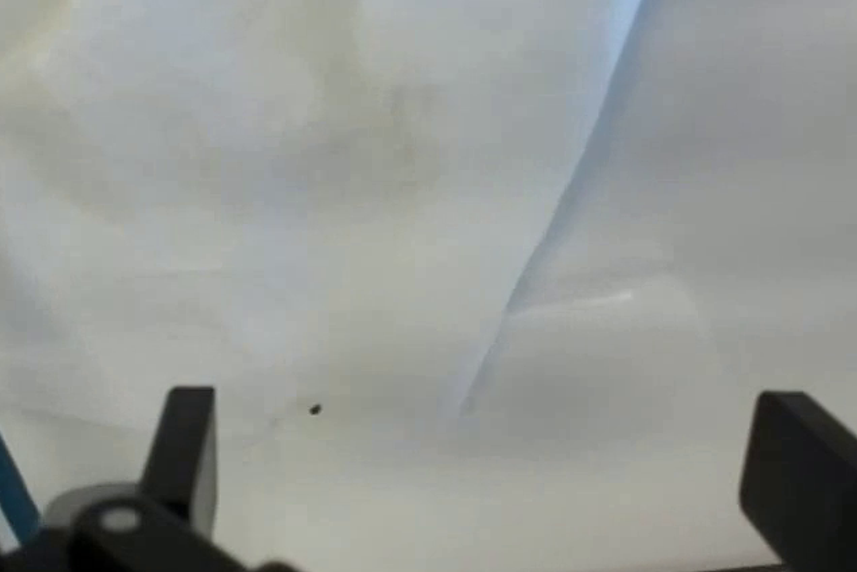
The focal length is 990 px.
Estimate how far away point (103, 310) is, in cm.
28.4
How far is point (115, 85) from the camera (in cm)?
23.9
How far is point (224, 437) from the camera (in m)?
0.314
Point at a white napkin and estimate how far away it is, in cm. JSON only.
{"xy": [247, 177], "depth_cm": 25.3}
